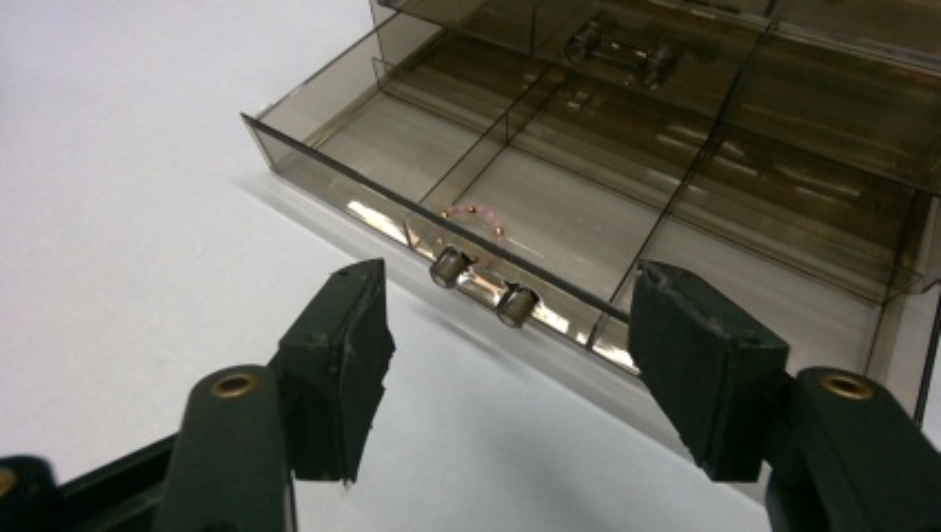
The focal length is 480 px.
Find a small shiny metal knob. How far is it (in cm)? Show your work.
Pixel: (518, 304)
Opposite edges: (504, 323), (526, 289)
Size in the image = √((526 - 504)² + (323 - 289)²) = 40 px
True size ≈ 1.2 cm
Distance from the camera = focal length × true size / size in the image = 480 × 1.2 / 40 = 14.4 cm
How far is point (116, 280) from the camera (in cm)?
17.7
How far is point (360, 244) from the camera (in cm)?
18.2
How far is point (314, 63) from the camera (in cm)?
25.3
